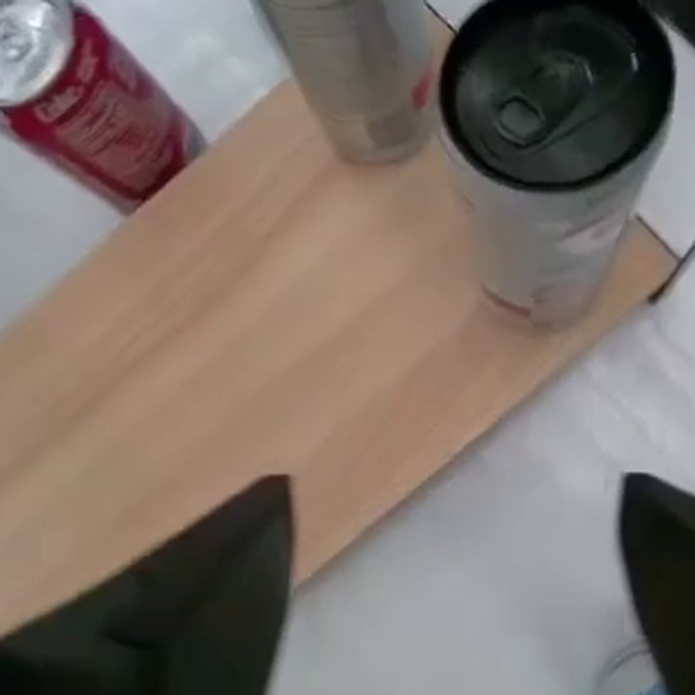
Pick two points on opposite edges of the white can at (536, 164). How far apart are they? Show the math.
Actual size: about 4.9 cm
Edges: (451, 164), (651, 164)
Size in pixels = 651 - 451 = 200 px
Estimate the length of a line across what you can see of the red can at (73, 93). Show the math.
Actual size: about 5.9 cm
Edges: (24, 143), (121, 46)
Size in pixels = sqrt((121 - 24)^2 + (143 - 46)^2) = 137 px
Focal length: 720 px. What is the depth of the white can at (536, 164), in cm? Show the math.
Distance = focal length * actual size / size in pixels = 720 * 4.9 / 200 = 17.6 cm
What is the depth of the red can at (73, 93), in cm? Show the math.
Distance = focal length * actual size / size in pixels = 720 * 5.9 / 137 = 31.0 cm
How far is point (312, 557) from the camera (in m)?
0.325
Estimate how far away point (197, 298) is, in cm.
34.7
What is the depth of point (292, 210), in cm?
34.4
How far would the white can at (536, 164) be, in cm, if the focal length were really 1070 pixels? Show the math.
Distance = focal length * actual size / size in pixels = 1070 * 4.9 / 200 = 26.2 cm
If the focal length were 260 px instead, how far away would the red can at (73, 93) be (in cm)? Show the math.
Distance = focal length * actual size / size in pixels = 260 * 5.9 / 137 = 11.2 cm
